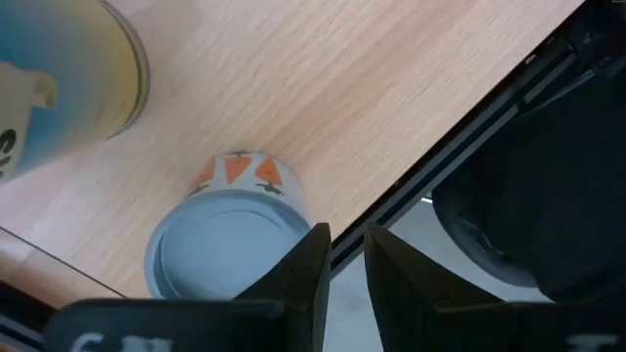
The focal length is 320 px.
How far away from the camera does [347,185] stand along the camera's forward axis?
0.573 feet

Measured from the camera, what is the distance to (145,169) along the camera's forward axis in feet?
0.511

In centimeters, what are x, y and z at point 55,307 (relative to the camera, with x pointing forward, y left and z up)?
(22.5, 18.7, -9.2)

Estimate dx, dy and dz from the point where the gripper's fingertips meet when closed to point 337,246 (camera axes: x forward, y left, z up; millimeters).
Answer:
(101, -4, -26)

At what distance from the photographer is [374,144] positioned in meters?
0.169

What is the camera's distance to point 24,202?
153mm

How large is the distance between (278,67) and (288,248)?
0.273ft

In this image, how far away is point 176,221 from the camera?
112mm

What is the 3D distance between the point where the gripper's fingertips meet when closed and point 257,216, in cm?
3.4

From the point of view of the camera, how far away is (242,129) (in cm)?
15.6

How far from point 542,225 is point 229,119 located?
15.54 inches

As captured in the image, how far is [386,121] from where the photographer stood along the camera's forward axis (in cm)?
16.6

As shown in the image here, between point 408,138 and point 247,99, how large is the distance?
0.282 ft

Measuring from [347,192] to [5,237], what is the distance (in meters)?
0.220

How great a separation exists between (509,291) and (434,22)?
2.102 ft

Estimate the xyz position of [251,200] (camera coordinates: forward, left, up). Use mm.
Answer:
(116, 23, -8)

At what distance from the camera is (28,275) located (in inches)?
8.39

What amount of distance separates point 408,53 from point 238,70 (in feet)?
0.272

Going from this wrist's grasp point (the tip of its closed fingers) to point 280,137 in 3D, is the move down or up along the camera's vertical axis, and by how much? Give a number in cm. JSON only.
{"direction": "up", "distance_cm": 4.0}

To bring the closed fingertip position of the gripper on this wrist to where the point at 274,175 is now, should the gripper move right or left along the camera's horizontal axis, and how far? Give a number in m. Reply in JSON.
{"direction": "left", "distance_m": 0.028}

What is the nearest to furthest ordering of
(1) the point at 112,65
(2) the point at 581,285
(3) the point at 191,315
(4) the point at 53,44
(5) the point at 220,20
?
1. (3) the point at 191,315
2. (4) the point at 53,44
3. (1) the point at 112,65
4. (5) the point at 220,20
5. (2) the point at 581,285

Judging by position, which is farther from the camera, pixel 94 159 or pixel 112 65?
pixel 94 159

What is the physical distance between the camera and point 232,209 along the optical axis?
11.7cm

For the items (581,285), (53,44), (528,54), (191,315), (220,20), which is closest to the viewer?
(191,315)

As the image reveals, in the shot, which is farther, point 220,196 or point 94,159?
point 94,159

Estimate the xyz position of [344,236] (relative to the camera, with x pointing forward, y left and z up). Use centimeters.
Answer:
(20.6, -1.9, -3.7)
